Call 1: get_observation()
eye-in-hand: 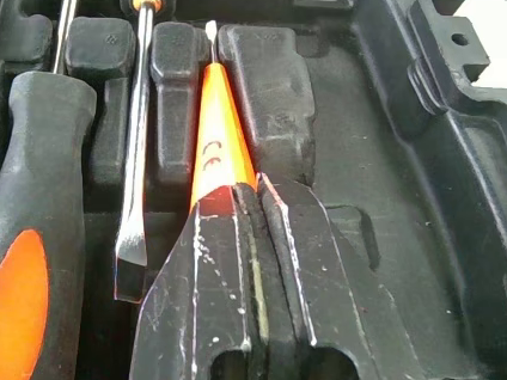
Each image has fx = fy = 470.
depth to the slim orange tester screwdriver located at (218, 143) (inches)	4.3
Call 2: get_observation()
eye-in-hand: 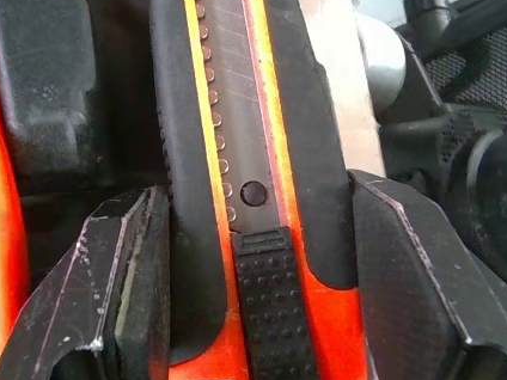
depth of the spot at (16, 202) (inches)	3.1
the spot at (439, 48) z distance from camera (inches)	18.7
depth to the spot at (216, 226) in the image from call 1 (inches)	2.8
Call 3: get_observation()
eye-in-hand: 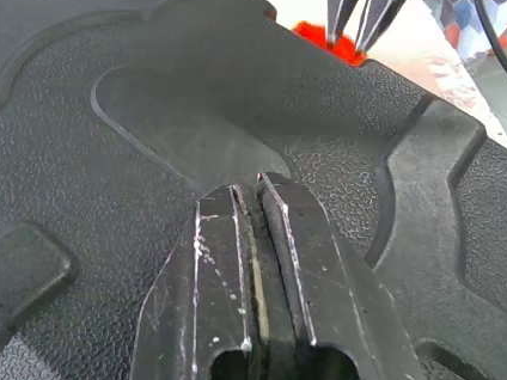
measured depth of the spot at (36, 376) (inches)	3.1
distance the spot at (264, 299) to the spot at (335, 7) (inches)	5.0
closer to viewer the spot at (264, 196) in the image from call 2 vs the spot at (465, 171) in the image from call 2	spot at (264, 196) in the image from call 2
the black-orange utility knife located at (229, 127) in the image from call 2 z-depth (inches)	4.1
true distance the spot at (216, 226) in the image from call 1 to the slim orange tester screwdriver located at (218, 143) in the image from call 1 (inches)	1.6
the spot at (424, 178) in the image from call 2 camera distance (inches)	10.6
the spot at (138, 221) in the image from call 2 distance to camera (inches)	3.3
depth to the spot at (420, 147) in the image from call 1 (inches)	5.4
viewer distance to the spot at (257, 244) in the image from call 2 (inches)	3.8
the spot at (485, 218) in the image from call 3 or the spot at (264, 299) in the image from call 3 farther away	spot at (485, 218) in the image from call 3
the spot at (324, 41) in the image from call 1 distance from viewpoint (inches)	6.2
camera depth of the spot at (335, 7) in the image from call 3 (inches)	6.4
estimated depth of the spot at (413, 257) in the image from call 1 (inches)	4.9
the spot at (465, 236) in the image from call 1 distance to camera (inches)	4.8
